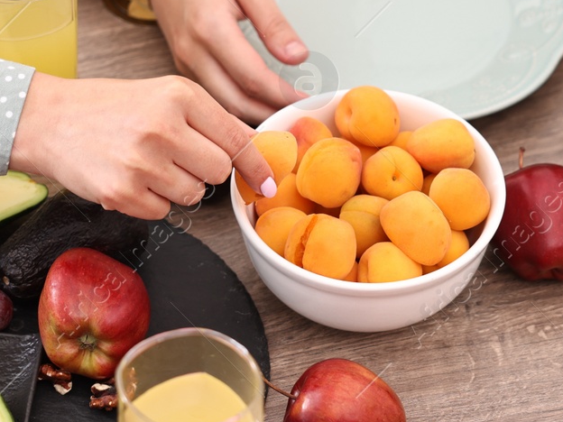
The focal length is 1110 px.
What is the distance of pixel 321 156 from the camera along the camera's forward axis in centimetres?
105

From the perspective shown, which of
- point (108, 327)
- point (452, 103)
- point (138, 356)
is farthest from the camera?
point (452, 103)

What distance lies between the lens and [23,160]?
3.48ft

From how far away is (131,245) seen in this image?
1.08m

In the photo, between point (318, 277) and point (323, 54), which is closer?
point (318, 277)

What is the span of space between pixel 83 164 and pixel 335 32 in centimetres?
46

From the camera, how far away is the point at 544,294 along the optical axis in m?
1.14

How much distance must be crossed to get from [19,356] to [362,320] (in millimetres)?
321

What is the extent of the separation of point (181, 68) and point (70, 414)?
1.60 feet

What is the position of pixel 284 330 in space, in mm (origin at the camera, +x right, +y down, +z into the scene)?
(2, 117, 1085)

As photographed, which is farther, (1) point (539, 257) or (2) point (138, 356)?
(1) point (539, 257)

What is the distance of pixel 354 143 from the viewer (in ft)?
3.66

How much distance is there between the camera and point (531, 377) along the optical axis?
107cm

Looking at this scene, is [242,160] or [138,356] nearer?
[138,356]

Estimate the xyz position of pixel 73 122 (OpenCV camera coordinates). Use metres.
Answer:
(-0.20, -0.09, 1.05)

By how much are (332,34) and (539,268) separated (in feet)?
1.38

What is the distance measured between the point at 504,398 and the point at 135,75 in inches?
22.6

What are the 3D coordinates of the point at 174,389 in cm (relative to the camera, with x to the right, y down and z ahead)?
(-8, 13, 79)

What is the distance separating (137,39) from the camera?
4.49 ft

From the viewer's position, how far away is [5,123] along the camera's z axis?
1.05m

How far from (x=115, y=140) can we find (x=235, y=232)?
21 cm

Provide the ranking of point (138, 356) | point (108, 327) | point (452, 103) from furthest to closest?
1. point (452, 103)
2. point (108, 327)
3. point (138, 356)

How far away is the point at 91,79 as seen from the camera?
3.48 feet
